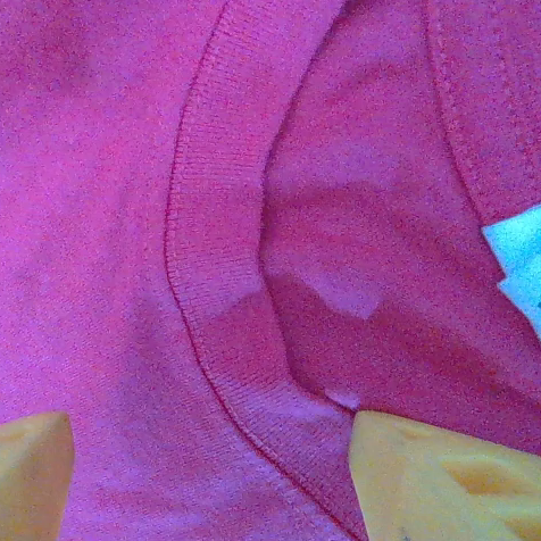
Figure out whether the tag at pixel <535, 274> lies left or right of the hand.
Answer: Right
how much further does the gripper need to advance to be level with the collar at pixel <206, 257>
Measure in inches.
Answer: Around 0.7 in
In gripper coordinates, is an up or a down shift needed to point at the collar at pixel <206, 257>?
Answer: Up
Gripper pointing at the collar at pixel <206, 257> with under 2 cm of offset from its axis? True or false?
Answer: False
